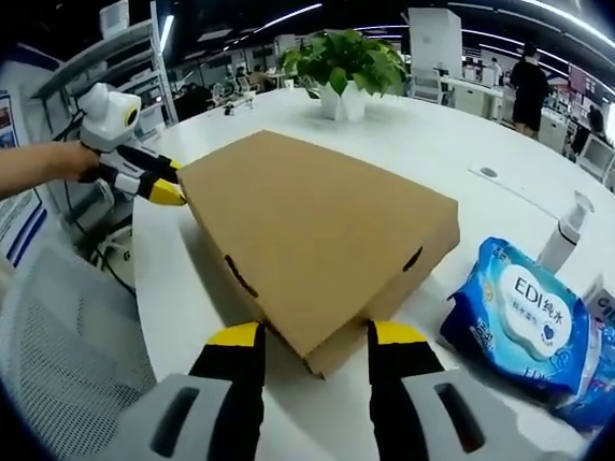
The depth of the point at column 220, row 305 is 21 cm.
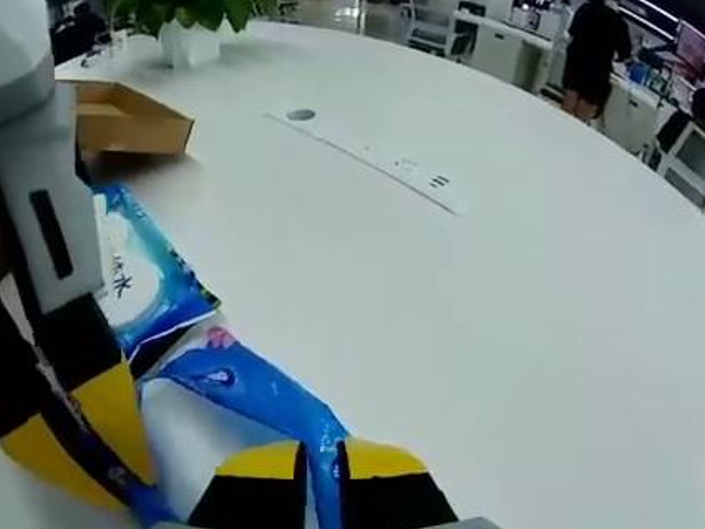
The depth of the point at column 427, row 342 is 22 cm.
